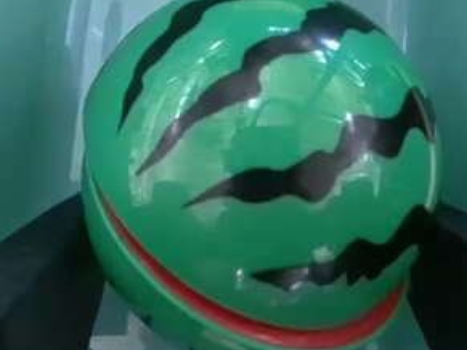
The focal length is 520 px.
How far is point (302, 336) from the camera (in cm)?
7.5
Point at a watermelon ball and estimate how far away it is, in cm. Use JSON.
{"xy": [260, 185], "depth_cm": 7.2}
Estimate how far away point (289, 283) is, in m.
0.072
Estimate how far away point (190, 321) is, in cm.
7.5
